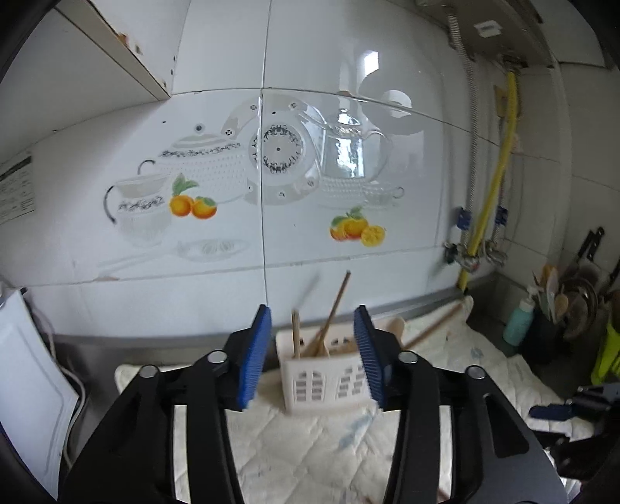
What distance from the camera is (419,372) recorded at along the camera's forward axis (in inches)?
2.72

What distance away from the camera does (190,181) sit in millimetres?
270

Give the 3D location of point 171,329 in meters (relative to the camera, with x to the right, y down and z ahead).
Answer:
(-0.230, 0.128, 0.324)

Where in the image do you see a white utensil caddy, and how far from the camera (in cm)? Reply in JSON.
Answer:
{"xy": [325, 378], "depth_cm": 28.9}

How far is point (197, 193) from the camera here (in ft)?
0.914

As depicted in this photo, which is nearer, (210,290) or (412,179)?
(210,290)

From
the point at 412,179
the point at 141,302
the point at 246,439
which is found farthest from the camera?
the point at 412,179

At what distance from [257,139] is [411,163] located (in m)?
0.253

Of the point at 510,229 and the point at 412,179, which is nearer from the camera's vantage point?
the point at 412,179

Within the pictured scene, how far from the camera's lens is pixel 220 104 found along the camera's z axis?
0.249m

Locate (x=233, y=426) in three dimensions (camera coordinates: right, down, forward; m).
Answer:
(-0.125, 0.275, 0.285)

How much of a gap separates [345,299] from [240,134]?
30.8 centimetres

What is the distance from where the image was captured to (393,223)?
1.275 ft

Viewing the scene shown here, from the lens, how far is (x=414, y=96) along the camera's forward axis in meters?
0.322

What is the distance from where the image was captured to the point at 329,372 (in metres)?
0.286

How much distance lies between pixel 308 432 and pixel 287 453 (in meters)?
0.049

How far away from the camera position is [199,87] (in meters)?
0.230

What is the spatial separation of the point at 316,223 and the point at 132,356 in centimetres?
38.7
